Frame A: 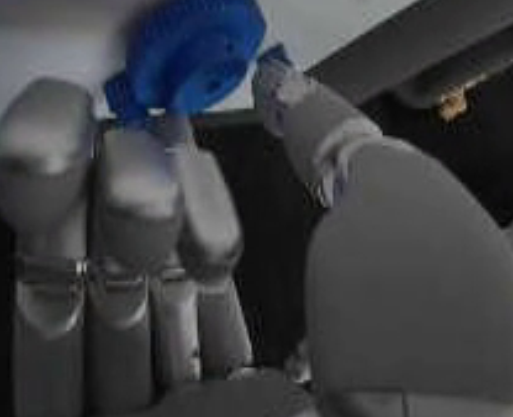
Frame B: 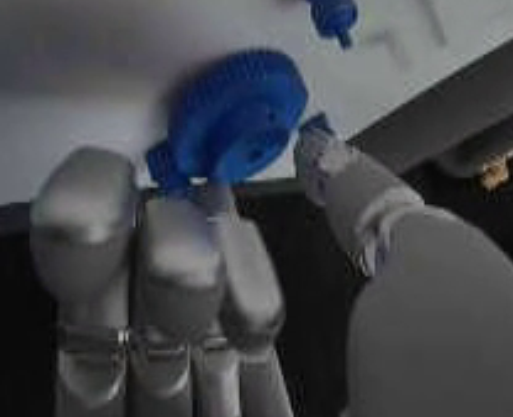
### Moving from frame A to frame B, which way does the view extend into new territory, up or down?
up

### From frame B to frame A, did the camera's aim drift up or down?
down

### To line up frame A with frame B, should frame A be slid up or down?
down

